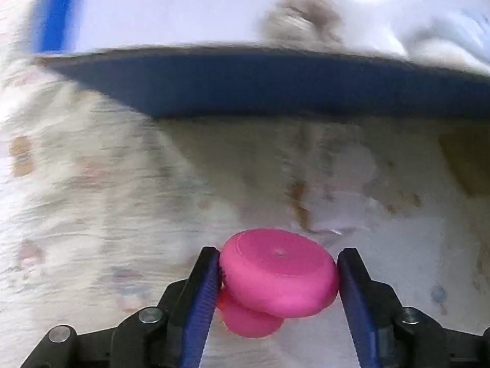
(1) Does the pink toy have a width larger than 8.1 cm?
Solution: No.
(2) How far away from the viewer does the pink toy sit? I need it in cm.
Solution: 10.0
